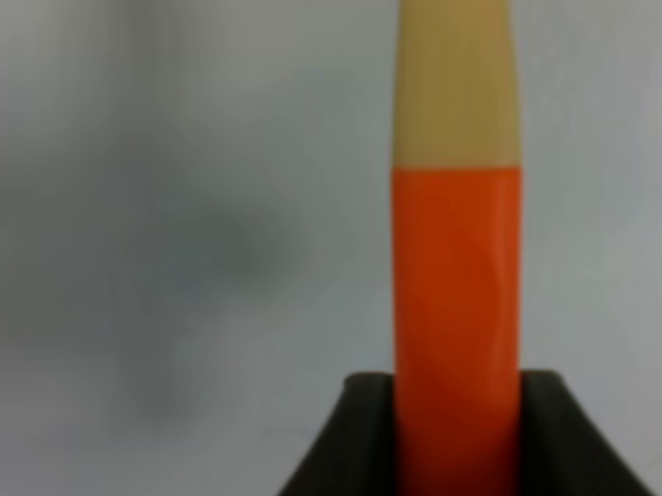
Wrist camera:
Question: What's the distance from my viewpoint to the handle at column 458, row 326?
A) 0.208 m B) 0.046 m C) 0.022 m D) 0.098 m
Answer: D

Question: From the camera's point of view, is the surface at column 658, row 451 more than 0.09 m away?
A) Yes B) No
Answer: A

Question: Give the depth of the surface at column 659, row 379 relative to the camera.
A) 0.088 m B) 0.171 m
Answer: B

